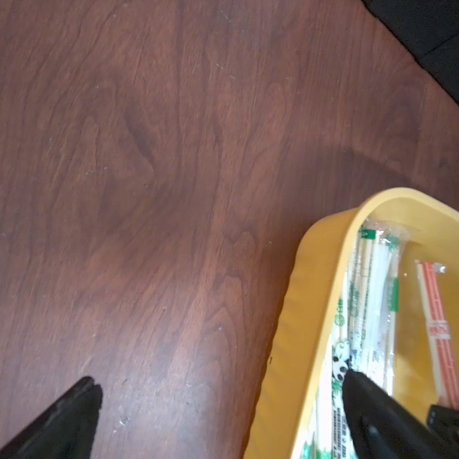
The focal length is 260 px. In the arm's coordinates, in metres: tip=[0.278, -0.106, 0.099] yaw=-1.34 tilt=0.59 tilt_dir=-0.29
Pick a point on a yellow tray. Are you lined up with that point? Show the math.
Yellow tray: pixel (450, 240)
Where the gripper would land: (187, 315)
Gap right in the image ≈ 0.189 m
Gap up in the image ≈ 0.048 m
Image right, in the arm's axes = (cos(yaw), sin(yaw)) = (cos(-1.34), sin(-1.34)) = (0.229, -0.973)
Image up, in the arm's axes = (-sin(yaw), cos(yaw)) = (0.973, 0.229)
Move = gap right × image right + gap up × image up = 0.189 × (0.229, -0.973) + 0.048 × (0.973, 0.229) = (0.090, -0.173) m
Goal = tip + move = (0.278, -0.106) + (0.090, -0.173) = (0.368, -0.279) m
Length of the move = √(0.090² + (-0.173)²) = 0.195 m
Lined up (within 0.02 m)? 0.195 ≥ 0.02, so no
